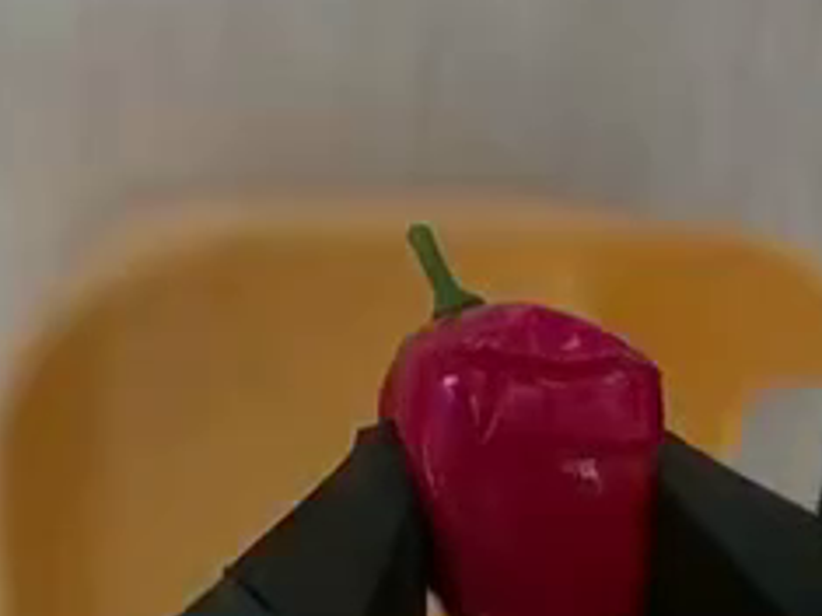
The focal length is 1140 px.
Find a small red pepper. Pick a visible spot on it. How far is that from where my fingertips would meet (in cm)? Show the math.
Where the fingertips would meet: at (520, 501), depth ≈ 11.0 cm
Small red pepper: at (519, 390), depth ≈ 9.4 cm
Ahead = object depth − fingertip depth = 9.4 − 11.0 = -1.6 cm
Right of the fingertips ≈ -0.2 cm
Down from the fingertips ≈ -1.2 cm
Straight-line distance = √(ahead² + right² + down²) = √((-1.6)² + (-0.2)² + (-1.2)²) = 2.0 cm
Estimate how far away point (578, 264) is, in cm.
23.1
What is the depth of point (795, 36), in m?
0.27
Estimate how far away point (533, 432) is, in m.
0.09
